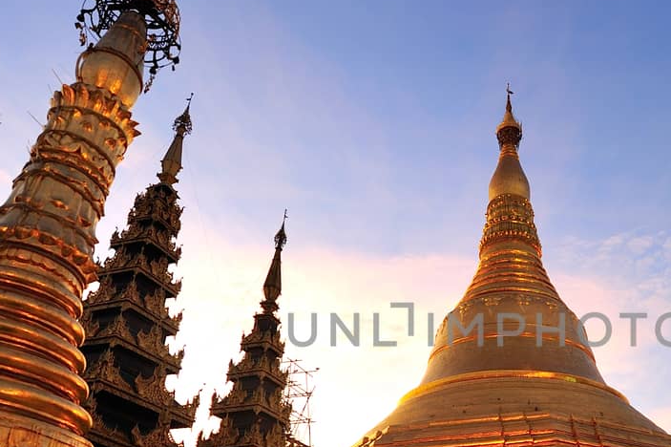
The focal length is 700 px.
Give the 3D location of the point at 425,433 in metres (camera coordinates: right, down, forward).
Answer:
(2.70, 6.29, 20.34)

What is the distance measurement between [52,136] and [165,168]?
14802 millimetres

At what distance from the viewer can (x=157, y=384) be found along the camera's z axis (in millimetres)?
15421

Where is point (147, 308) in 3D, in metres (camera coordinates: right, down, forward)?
(-3.87, 1.98, 16.52)

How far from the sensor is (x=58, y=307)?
11.6ft

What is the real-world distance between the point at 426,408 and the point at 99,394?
11117mm

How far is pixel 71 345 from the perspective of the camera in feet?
11.5

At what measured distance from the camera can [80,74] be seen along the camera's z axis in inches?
166

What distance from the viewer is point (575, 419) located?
19.2 meters

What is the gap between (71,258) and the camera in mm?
3720

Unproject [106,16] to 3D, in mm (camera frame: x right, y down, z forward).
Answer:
(-1254, -1164, 4780)

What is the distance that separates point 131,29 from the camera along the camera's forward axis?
451 cm

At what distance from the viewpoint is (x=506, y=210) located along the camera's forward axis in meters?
29.0

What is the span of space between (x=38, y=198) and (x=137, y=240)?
13.8m

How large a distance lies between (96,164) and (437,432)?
17903 mm

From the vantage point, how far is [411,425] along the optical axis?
69.0 ft
